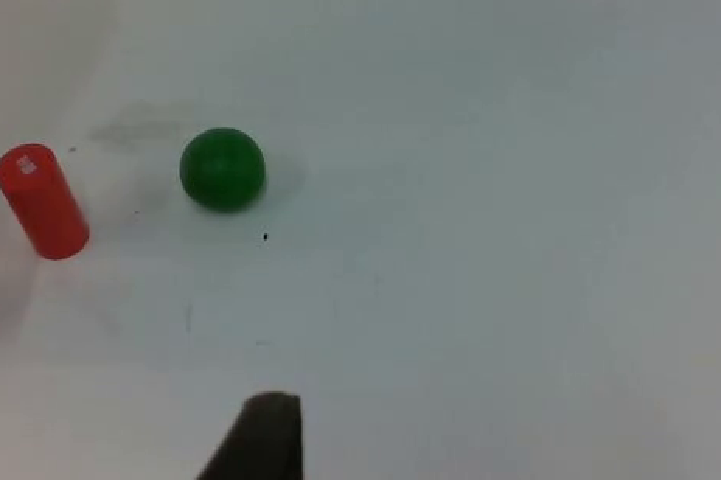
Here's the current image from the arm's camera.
Measured across, the ball @ (224, 159) comes to 0.043 meters.
